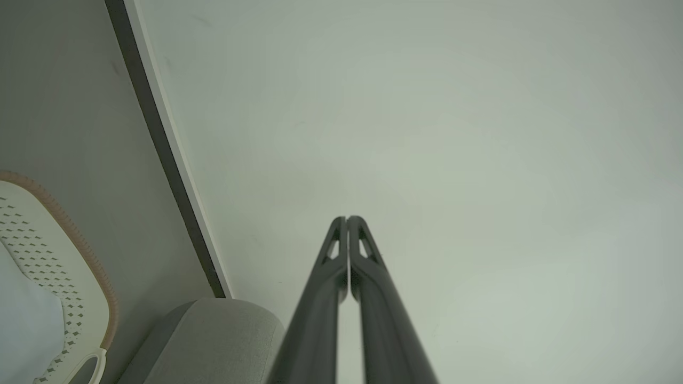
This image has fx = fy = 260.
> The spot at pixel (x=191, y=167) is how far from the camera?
68.7 centimeters.
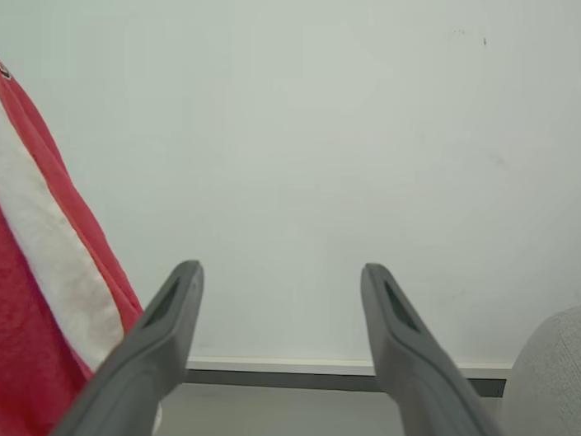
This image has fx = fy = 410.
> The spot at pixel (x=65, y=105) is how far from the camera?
71.4 centimeters.
